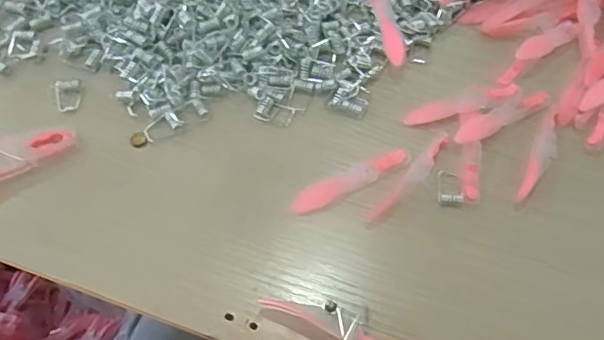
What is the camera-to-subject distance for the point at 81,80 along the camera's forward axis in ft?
1.194

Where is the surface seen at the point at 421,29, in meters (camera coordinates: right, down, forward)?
(0.084, -0.099, 0.370)

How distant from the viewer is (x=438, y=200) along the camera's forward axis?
1.044ft

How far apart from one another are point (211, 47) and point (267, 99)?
0.167 ft

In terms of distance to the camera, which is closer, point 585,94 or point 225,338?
point 225,338

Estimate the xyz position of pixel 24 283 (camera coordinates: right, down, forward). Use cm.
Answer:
(-37.1, 15.4, 75.5)

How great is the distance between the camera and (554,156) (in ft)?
1.058

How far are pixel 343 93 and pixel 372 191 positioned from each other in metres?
0.072

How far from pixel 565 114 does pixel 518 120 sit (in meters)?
0.034

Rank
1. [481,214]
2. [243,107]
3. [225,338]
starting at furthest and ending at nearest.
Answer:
[243,107]
[481,214]
[225,338]

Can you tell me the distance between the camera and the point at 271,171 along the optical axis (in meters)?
0.338

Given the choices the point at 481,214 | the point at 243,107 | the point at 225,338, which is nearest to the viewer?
the point at 225,338

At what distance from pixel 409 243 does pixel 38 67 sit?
267mm

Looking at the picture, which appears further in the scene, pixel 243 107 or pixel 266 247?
pixel 243 107

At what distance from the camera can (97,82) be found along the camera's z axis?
1.200 feet

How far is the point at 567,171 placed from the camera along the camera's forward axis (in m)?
0.321

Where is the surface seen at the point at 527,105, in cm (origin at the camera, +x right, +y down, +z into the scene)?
(15.0, -4.3, 34.0)

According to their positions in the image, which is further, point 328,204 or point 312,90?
point 312,90

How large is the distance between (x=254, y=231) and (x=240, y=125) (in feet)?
0.240

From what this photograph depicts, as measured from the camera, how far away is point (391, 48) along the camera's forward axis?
1.176 feet

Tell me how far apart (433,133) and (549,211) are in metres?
0.088

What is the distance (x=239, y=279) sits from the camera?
0.998 feet

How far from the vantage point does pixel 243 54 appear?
35.8 centimetres
